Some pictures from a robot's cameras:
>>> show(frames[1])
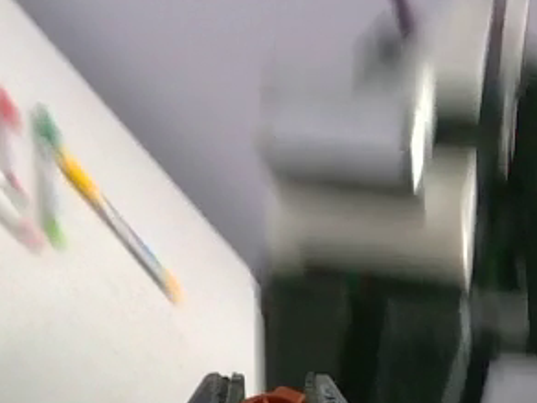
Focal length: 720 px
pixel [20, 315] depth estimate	44 centimeters
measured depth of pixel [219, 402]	12 centimeters
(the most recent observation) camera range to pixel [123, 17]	76 centimeters
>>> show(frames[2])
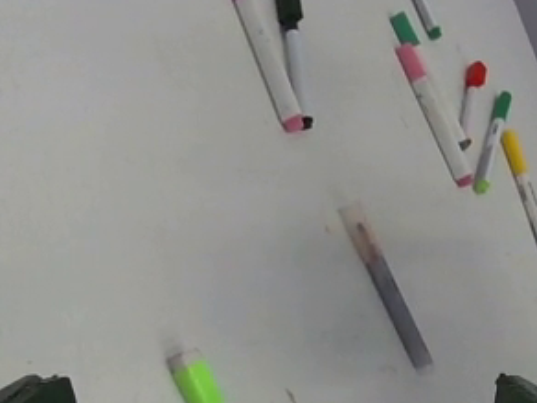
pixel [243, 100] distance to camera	45 centimeters
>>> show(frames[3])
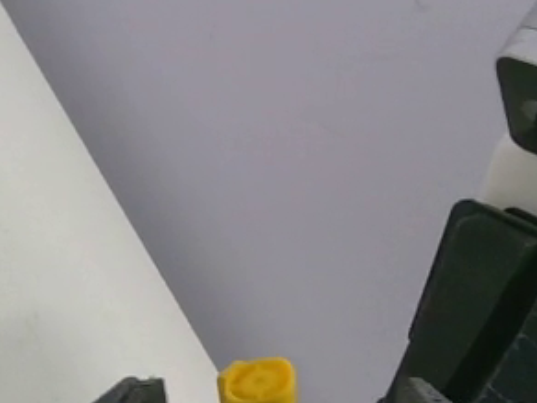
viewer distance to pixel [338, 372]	62 centimeters
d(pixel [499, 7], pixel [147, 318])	36 centimeters
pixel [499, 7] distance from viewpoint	58 centimeters
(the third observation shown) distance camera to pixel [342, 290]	62 centimeters
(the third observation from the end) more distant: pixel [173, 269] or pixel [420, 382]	pixel [173, 269]
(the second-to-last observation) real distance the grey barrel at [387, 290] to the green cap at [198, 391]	17 centimeters
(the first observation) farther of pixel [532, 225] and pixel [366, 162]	pixel [532, 225]
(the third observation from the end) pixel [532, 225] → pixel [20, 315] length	31 centimeters
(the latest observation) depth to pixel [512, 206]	21 centimeters
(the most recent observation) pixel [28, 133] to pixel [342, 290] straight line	28 centimeters
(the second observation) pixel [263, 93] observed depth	46 centimeters
